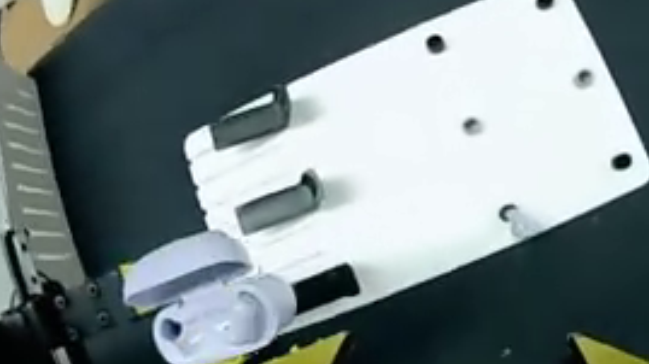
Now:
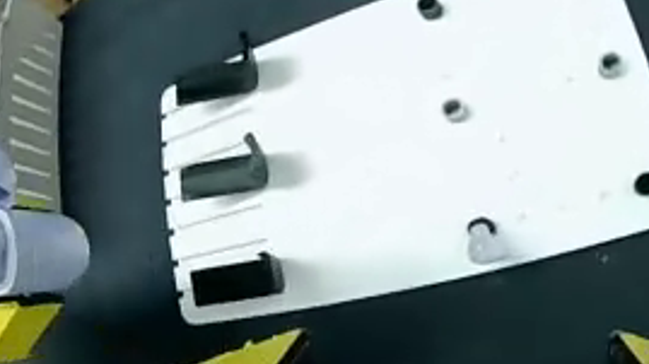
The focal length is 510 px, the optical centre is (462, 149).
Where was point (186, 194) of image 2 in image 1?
[246, 227]
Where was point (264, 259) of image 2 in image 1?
[344, 266]
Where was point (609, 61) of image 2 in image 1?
[582, 75]
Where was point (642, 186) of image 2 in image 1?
[618, 164]
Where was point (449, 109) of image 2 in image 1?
[468, 125]
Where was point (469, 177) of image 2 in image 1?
[491, 174]
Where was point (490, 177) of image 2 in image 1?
[507, 171]
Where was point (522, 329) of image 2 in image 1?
[547, 282]
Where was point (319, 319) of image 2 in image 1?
[383, 309]
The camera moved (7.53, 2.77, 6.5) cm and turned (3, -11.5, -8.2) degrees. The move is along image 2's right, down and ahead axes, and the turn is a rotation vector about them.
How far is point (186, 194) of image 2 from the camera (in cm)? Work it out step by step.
Match in image 1: (246, 227)
Lens distortion: too large to triangulate
Depth by eye: about 25.9 cm
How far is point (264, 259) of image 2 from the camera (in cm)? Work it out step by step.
Match in image 1: (344, 266)
Lens distortion: too large to triangulate
Depth by eye: about 22.9 cm
